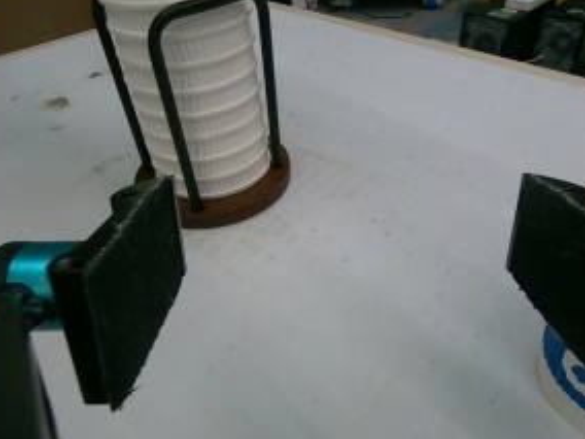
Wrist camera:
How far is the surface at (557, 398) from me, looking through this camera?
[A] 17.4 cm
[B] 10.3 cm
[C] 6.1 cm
A
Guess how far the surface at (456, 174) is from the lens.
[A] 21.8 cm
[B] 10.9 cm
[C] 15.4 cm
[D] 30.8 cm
D
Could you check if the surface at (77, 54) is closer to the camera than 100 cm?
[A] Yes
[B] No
A
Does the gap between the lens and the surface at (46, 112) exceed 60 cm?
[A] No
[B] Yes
A
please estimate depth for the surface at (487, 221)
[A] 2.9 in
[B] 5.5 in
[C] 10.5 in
C
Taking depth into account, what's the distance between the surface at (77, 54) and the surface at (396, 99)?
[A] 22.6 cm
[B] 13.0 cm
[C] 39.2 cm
C
